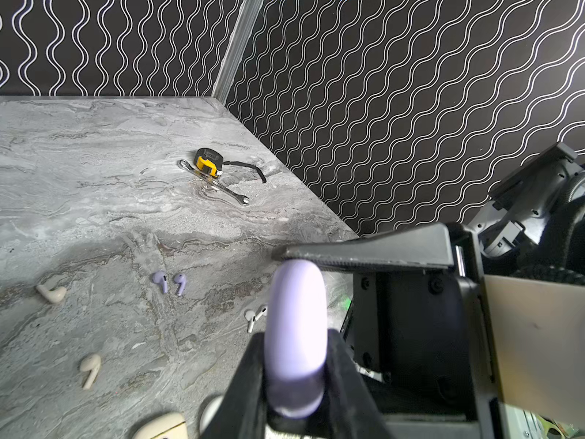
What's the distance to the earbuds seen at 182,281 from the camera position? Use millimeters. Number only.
386
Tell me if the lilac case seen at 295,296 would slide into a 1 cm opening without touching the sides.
no
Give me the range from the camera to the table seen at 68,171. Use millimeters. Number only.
408
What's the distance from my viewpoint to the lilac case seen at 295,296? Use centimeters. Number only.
8.2
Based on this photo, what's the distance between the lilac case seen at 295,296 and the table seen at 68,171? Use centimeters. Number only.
50.9
